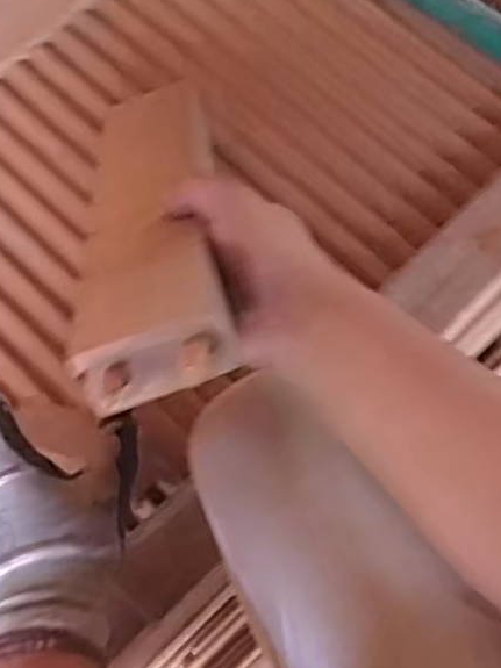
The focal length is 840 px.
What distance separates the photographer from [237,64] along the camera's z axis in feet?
2.464

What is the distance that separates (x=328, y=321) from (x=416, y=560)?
0.125m

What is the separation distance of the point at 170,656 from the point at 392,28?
0.559 m

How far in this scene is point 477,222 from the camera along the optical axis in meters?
0.637

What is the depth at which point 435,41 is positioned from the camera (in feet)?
2.394

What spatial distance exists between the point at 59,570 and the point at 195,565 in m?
0.205

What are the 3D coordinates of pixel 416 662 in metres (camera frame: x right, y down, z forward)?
(0.081, 0.161, 0.391)

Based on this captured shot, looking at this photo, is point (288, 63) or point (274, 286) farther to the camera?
point (288, 63)

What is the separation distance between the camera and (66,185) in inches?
28.73

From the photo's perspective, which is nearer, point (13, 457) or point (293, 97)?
point (13, 457)

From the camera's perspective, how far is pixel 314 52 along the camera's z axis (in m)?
0.748

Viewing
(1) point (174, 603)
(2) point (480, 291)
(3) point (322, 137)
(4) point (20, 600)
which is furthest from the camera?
(3) point (322, 137)

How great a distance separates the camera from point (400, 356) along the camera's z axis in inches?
15.55

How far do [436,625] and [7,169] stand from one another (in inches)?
21.03

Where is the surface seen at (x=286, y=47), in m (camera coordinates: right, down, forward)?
(0.033, -0.246, 0.753)

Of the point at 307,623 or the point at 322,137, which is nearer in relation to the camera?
the point at 307,623

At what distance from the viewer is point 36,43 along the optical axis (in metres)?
0.782

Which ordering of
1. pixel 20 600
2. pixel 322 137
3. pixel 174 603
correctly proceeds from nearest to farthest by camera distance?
1. pixel 20 600
2. pixel 174 603
3. pixel 322 137

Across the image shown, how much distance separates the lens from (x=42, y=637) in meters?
0.380

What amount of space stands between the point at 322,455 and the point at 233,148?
34.1cm

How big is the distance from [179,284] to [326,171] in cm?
29.4

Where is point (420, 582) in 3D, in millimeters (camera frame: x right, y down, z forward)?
(82, 120, 391)

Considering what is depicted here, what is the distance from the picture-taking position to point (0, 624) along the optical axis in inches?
15.55
